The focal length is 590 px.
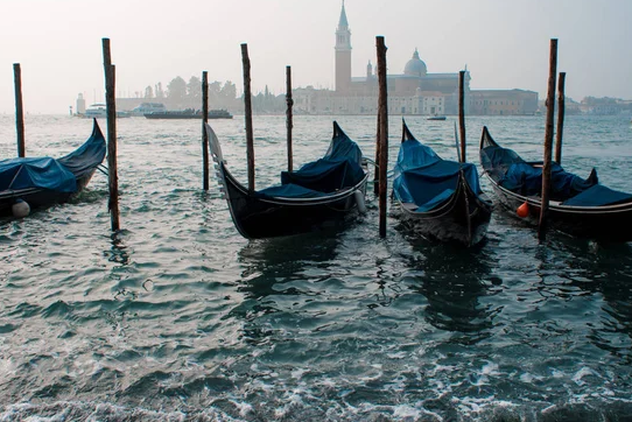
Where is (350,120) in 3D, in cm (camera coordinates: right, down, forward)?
(321, -844, 5523)

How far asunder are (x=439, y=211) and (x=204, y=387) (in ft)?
9.69

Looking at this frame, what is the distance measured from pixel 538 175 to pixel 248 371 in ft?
15.2

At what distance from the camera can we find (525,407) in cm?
258

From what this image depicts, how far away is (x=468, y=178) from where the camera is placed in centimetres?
598

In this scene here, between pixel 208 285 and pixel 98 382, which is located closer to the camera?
pixel 98 382

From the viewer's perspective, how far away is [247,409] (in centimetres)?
254

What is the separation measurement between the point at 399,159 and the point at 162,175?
4845 mm

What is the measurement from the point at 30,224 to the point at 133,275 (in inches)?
89.9

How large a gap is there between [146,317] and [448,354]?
1.76 meters

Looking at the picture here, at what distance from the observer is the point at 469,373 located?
287cm

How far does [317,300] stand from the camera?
383cm

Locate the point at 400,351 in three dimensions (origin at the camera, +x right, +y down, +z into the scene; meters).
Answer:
(0.44, 0.73, 3.10)

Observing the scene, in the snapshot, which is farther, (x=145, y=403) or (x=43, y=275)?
(x=43, y=275)

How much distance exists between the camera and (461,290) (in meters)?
4.03

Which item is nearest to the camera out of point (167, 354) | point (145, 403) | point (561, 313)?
point (145, 403)

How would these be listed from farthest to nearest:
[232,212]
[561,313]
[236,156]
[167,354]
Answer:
[236,156] → [232,212] → [561,313] → [167,354]

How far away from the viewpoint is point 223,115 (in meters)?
52.2

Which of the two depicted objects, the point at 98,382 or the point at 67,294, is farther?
the point at 67,294

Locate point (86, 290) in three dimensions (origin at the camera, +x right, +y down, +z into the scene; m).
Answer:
(-1.54, 0.54, 3.94)

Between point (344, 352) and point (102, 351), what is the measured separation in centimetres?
125

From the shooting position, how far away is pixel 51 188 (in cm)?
666

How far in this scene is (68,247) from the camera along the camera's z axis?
16.6 feet
